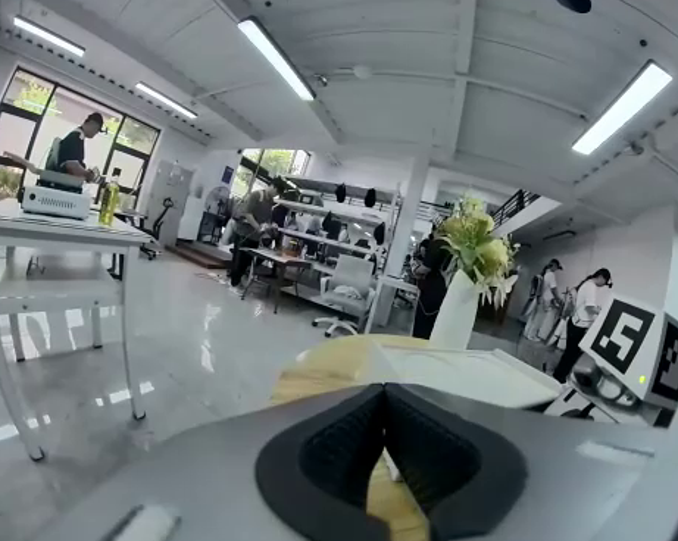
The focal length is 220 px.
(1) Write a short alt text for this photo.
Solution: A gripper's view of a bright workshop with people working at tables and shelves in the background.
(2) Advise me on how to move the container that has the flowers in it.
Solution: Grip it gently around its body and keep it level so it doesn't tip or spill the flowers.
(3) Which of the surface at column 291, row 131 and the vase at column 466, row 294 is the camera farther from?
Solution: the surface at column 291, row 131
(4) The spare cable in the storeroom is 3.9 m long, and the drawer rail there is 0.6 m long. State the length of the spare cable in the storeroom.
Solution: 3.9 m
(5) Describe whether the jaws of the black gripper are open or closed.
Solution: They look closed or nearly so, with their tips meeting.
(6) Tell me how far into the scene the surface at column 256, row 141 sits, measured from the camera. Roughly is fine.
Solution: about 4.5 metres
